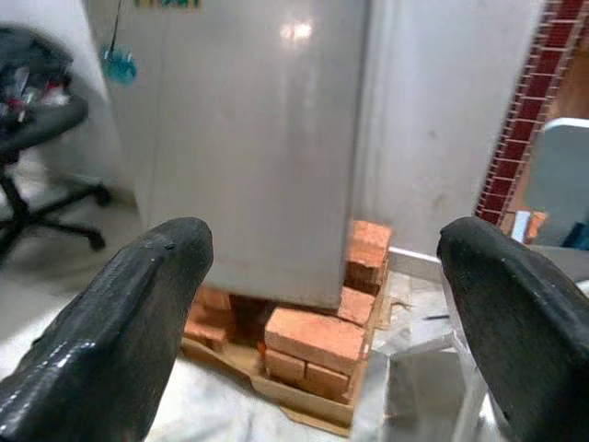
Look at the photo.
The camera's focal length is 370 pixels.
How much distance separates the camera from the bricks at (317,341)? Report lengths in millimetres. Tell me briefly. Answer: The bricks at (317,341) lies at roughly 760 mm from the camera.
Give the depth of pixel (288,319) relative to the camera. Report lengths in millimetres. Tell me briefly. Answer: From where the picture was taken, pixel (288,319) is about 800 mm away.
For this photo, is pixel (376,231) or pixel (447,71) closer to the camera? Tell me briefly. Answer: Measured from the camera, the closer of pixel (376,231) and pixel (447,71) is pixel (447,71).
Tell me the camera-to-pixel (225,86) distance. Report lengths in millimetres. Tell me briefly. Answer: In camera coordinates, pixel (225,86) has a depth of 570 mm.
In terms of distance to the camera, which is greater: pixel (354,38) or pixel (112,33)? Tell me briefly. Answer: Looking at pixel (354,38) and pixel (112,33), the one further back is pixel (112,33).
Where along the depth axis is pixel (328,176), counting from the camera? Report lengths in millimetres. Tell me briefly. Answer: Pixel (328,176) lies at roughly 614 mm from the camera.
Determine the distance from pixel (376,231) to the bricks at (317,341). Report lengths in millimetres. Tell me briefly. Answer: The 3D distance between pixel (376,231) and the bricks at (317,341) comes to 371 mm.
